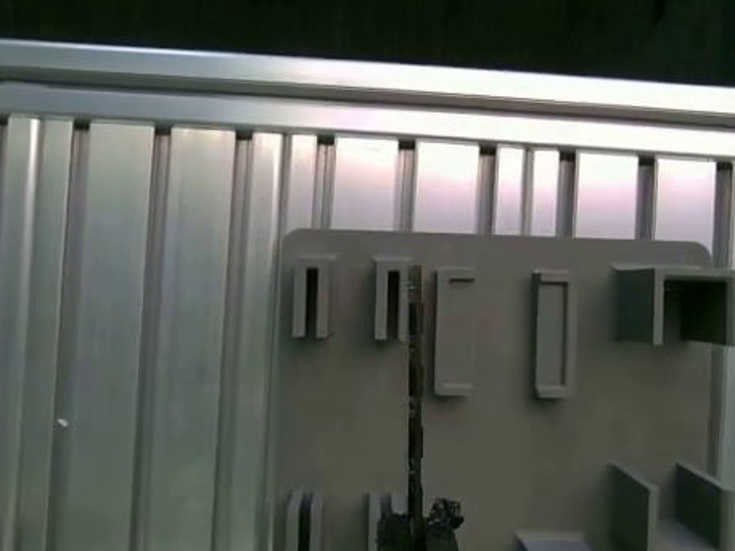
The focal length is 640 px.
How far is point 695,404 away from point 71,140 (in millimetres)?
327

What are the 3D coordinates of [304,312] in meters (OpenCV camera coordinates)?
(-0.027, 0.016, 0.278)

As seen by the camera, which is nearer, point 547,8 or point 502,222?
point 502,222

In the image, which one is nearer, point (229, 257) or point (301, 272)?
point (301, 272)

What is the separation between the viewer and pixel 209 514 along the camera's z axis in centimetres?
30.6

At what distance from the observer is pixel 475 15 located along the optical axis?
3.619ft

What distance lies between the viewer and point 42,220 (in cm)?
30.6

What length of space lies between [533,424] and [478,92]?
0.162 metres

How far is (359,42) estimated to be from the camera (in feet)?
3.600

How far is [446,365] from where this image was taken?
0.957ft

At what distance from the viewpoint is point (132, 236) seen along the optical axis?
30.6 centimetres

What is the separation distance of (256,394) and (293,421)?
22mm

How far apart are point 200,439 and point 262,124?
15.4cm

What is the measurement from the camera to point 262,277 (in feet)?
1.007

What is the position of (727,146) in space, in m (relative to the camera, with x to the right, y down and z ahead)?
(0.179, -0.064, 0.312)

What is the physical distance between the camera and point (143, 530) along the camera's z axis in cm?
30.6

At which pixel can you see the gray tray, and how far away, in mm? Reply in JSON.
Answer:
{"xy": [504, 442], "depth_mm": 302}

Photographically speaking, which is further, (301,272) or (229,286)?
(229,286)
